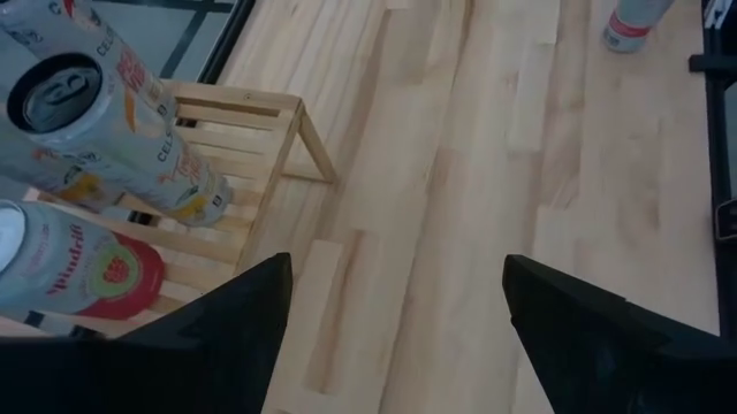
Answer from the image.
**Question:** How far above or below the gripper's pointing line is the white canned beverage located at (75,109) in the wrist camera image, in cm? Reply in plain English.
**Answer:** To line the gripper up with the white canned beverage located at (75,109) in its own frame, it must move 3.9 cm up.

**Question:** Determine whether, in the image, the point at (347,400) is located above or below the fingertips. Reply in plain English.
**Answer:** In the image, the point at (347,400) is below the fingertips.

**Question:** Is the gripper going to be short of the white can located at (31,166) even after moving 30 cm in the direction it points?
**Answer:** no

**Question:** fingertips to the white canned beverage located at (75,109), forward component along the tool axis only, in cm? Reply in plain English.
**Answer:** Projected onto the approach axis, the distance from the fingertips to the white canned beverage located at (75,109) comes to 10.9 cm.

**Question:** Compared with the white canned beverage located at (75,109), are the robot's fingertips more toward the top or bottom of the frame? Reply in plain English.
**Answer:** The robot's fingertips are closer to the bottom edge than the white canned beverage located at (75,109).

